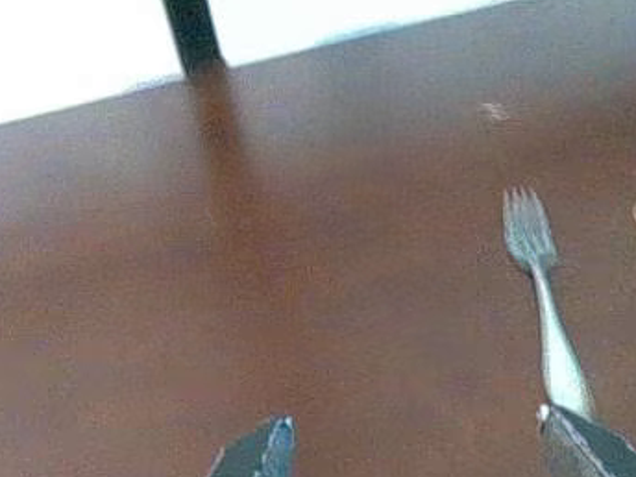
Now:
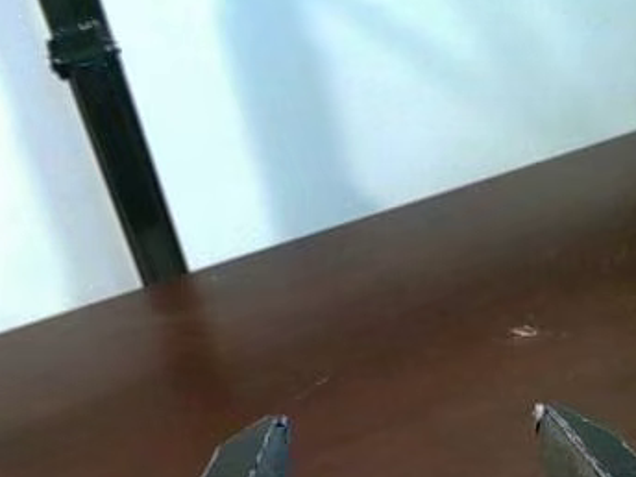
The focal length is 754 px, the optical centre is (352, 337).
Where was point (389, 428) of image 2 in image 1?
[365, 167]
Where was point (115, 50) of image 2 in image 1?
out of view
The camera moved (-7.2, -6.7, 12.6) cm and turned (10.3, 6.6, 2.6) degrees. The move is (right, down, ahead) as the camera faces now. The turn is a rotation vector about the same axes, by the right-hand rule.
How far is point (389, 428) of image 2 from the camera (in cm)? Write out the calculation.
Match in image 1: (365, 167)
Lens distortion: small
Without the rotation = (365, 167) rotated by (-10.3, -6.6, -2.6) degrees = (274, 306)
Parallax in y = 306 - 428 = -122 px
Pixels from centre = 306 - 337 = -31 px
Depth = (focal length · move down - pixels from centre · move ahead) / parallax = (754 · (-6.7) - (-31) · 12.6) / (-122) = (-5051.8 - (-390.6)) / (-122) = -4661.2 / (-122) = 38.2 cm
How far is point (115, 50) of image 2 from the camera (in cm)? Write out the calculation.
Match in image 1: out of view, so can't triangulate
Estimated depth ≈ 61.4 cm
